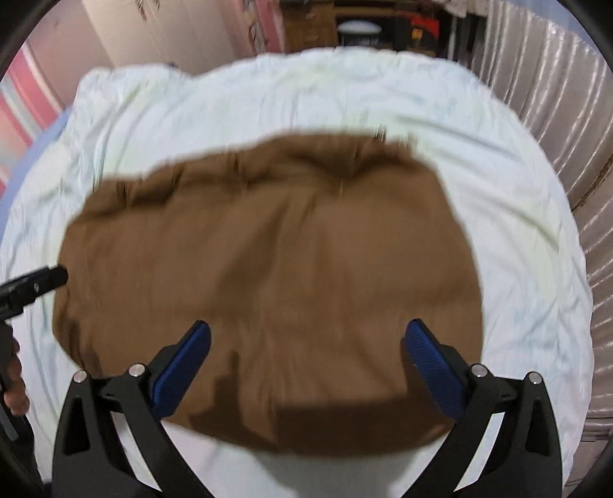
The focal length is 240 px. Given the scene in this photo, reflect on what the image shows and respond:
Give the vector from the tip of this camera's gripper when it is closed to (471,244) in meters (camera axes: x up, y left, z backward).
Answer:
(0.046, -0.193, -0.100)

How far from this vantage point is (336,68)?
449 millimetres

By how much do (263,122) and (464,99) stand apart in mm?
451

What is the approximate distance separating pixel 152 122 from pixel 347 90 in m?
0.52

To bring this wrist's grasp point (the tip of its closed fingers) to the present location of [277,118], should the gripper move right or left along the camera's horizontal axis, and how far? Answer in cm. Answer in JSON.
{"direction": "left", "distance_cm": 5.8}

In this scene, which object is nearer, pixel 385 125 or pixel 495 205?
pixel 495 205

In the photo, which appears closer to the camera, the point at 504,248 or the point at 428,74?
the point at 504,248

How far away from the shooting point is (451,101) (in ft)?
1.14

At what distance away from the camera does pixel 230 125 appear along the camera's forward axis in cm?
40.7

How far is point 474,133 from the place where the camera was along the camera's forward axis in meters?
0.30

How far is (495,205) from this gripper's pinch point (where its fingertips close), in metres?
0.29

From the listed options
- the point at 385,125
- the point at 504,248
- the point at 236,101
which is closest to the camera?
the point at 504,248

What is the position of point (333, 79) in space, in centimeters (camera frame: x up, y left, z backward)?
(39.7, -5.9, -42.7)

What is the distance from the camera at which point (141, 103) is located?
0.48 m

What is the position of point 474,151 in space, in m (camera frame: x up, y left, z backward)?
(0.161, -0.265, -0.280)

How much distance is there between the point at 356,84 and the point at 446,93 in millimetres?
209

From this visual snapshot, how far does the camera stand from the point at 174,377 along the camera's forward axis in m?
0.07

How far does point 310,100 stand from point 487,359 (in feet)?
1.69

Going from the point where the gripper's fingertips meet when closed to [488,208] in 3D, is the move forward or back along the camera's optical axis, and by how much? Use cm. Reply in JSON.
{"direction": "forward", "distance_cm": 11.1}

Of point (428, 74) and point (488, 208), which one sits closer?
point (488, 208)

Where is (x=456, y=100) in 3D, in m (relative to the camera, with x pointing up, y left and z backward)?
(0.329, -0.320, -0.350)

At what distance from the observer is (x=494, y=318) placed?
19.0 centimetres

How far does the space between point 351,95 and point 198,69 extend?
1425mm

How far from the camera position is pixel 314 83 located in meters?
0.43

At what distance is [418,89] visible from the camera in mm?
374

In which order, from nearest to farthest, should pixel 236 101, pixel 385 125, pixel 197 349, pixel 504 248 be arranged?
pixel 197 349, pixel 504 248, pixel 385 125, pixel 236 101

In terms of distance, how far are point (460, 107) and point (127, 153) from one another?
30.53 inches
